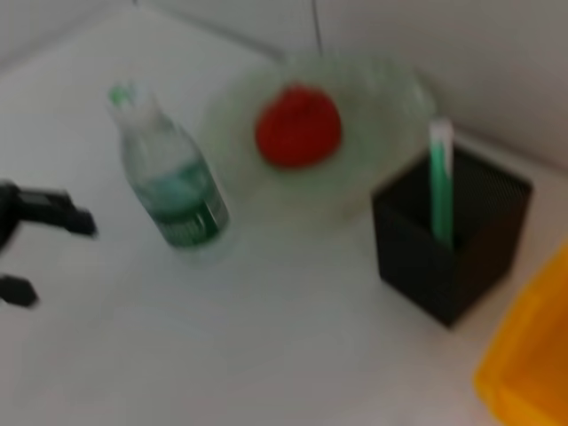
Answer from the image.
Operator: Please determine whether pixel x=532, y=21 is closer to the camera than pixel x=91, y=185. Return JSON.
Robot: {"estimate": true}
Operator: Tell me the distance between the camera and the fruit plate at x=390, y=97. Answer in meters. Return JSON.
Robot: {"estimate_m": 0.53}
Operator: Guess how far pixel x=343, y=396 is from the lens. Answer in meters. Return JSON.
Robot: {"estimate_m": 0.38}
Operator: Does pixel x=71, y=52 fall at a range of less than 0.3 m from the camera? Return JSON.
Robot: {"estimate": false}
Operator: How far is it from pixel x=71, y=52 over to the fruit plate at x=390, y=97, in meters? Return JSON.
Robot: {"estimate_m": 0.49}
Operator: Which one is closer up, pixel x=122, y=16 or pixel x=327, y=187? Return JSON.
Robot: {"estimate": "pixel x=327, y=187"}
